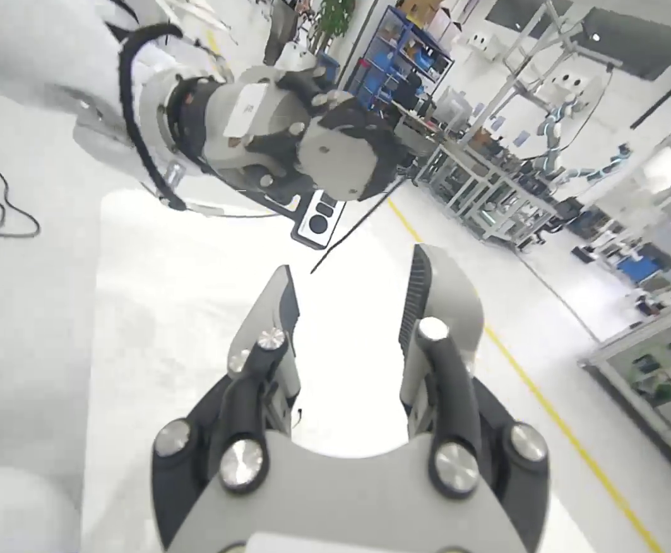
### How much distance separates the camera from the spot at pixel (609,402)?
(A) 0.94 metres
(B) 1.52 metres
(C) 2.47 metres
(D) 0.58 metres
(C) 2.47 metres

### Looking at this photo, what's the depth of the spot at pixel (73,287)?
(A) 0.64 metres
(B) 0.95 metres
(B) 0.95 metres

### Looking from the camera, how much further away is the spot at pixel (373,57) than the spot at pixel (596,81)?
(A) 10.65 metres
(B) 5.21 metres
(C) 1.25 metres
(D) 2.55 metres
(C) 1.25 metres

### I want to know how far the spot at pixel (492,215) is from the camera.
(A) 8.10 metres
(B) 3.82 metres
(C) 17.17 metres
(B) 3.82 metres

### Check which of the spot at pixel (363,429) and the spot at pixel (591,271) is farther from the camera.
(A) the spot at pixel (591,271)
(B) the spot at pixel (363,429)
(A) the spot at pixel (591,271)

